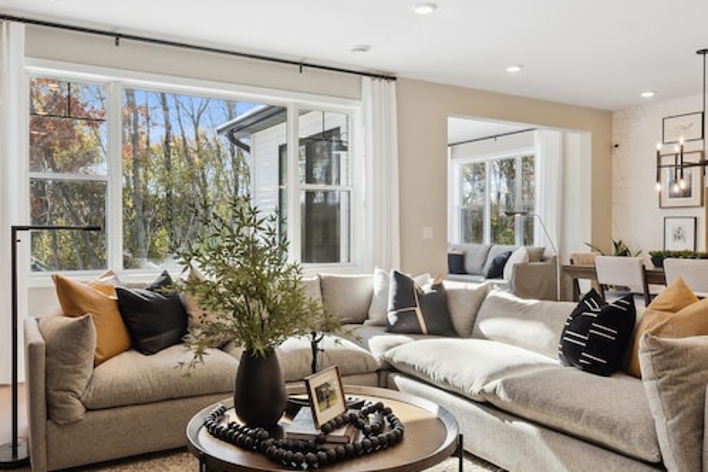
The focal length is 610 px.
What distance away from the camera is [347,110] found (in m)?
5.72

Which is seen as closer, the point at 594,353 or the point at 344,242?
the point at 594,353

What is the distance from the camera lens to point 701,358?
1986 millimetres

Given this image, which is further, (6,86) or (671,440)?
(6,86)

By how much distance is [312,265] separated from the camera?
18.2 ft

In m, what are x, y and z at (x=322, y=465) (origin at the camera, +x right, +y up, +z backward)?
(-0.09, -0.67, -1.75)

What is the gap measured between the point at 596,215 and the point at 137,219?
5318mm

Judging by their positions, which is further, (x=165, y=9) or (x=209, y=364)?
(x=165, y=9)

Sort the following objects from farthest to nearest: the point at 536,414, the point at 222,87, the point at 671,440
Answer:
1. the point at 222,87
2. the point at 536,414
3. the point at 671,440

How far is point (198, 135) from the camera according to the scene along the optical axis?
5066 mm

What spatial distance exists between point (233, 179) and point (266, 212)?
0.43 meters

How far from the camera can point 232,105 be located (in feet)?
17.1

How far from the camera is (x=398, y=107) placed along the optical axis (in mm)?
5808

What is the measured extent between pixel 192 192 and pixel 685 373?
12.9ft

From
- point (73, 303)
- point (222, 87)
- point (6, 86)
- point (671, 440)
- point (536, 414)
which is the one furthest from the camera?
point (222, 87)

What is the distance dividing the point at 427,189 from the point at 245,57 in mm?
2136

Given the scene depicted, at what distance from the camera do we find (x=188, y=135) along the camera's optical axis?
5028mm

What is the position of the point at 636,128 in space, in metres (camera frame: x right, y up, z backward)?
(3.29, 1.25, -7.21)

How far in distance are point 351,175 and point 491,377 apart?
3.33 m

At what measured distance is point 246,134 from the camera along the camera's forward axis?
530cm

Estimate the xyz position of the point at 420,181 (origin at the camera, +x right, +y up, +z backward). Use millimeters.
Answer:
(639, 531, -5922)

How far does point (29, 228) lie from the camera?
9.57 feet

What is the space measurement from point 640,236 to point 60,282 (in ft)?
21.0
